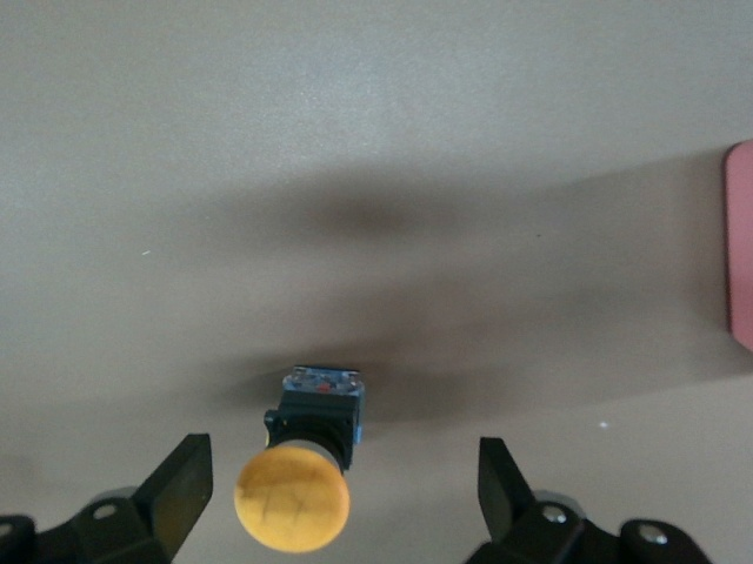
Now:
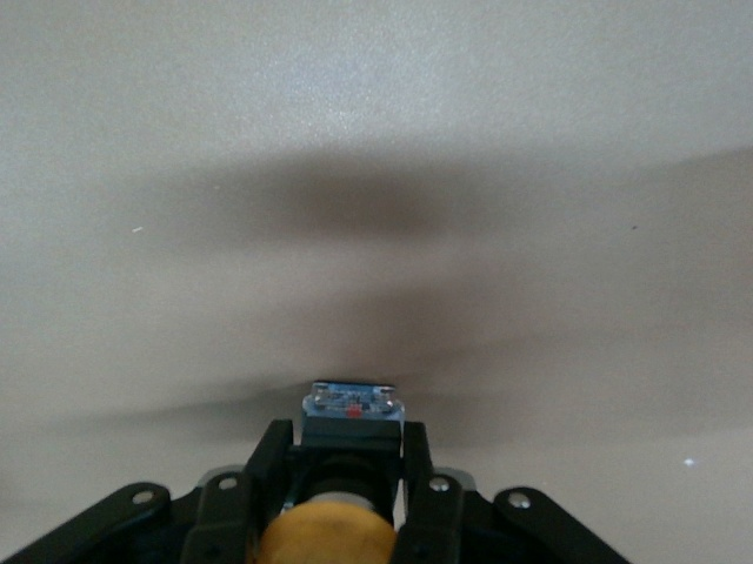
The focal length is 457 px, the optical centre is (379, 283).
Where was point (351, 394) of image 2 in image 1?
[323, 376]
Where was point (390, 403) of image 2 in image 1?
[353, 383]
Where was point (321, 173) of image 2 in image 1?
[289, 203]
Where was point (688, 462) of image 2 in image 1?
[603, 425]
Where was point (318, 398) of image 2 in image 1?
[296, 378]
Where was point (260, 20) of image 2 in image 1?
[237, 89]
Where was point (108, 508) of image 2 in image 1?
on the gripper
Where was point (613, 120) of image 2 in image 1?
[514, 153]
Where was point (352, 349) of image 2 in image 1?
[321, 342]
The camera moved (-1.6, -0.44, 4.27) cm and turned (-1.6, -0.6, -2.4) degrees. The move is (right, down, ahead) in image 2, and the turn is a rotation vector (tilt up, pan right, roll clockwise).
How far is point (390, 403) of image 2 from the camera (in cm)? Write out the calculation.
Match in image 1: (353, 383)
Lens distortion: small
Without the rotation = (353, 383) rotated by (1.6, 0.6, 2.4) degrees = (354, 369)
Parallax in x = 354 - 390 = -36 px
Pixels from centre = 354 - 379 = -25 px
Depth = (focal length × move right - pixels from centre × move ahead) / parallax = (457 × (-1.6) - (-25) × 4.27) / (-36) = (-731.2 - (-106.75)) / (-36) = -624.45 / (-36) = 17.3 cm
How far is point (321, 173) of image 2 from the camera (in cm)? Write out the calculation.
Match in image 1: (289, 203)
Lens distortion: small
Without the rotation = (289, 203) rotated by (1.6, 0.6, 2.4) degrees = (297, 186)
Parallax in x = 297 - 321 = -24 px
Pixels from centre = 297 - 379 = -82 px
Depth = (focal length × move right - pixels from centre × move ahead) / parallax = (457 × (-1.6) - (-82) × 4.27) / (-24) = (-731.2 - (-350.14)) / (-24) = -381.06 / (-24) = 15.9 cm
